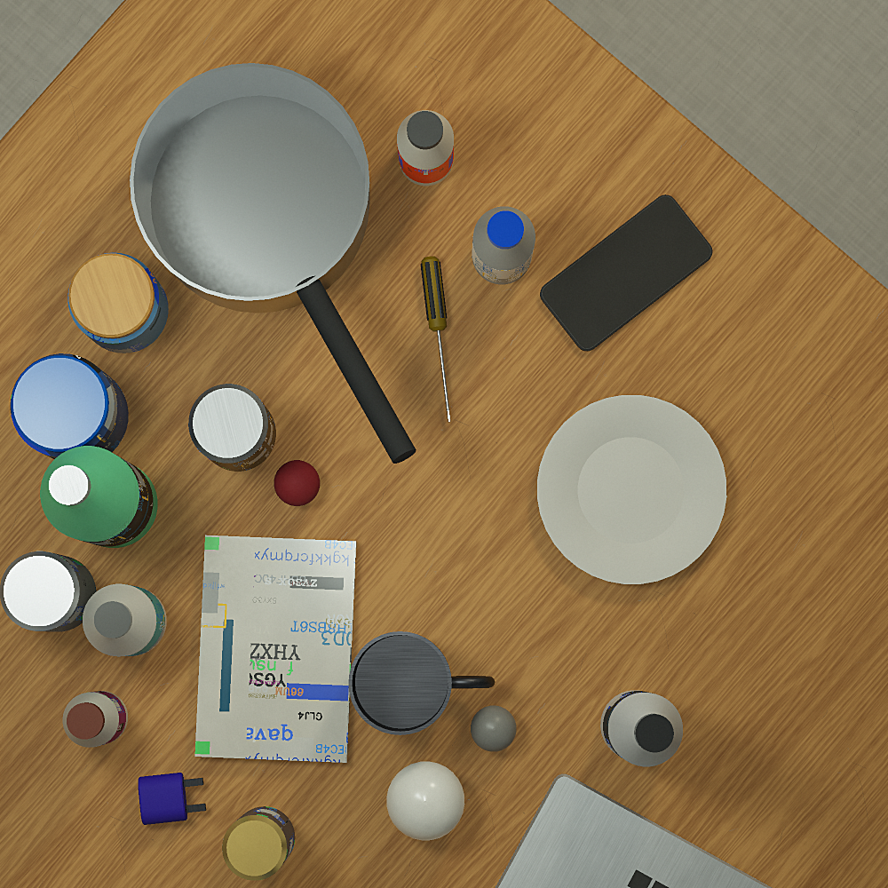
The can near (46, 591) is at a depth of 2.4 m.
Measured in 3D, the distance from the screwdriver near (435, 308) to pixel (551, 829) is 0.5 m.
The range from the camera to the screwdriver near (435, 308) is 2.5 m.
